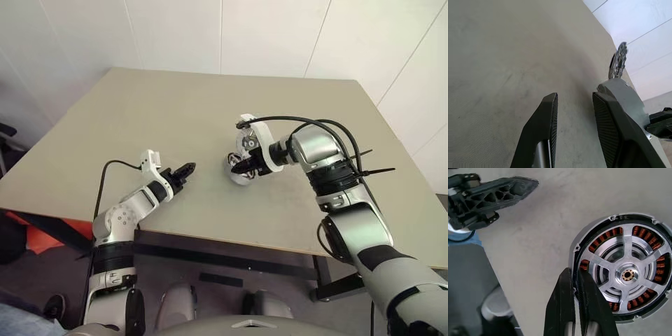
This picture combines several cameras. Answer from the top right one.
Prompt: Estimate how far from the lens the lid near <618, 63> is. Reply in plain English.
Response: Along the camera's viewing axis, the lid near <618, 63> is 233 millimetres out.

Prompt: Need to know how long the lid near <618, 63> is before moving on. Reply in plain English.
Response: Along its longest axis, the lid near <618, 63> measures 61 millimetres.

